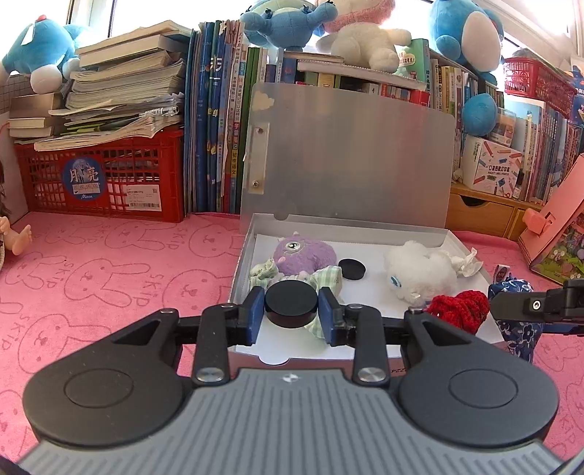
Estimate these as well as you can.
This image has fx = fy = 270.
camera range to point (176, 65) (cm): 30
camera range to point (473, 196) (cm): 41
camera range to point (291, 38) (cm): 35
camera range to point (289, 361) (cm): 17
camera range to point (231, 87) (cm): 33
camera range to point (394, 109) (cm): 35
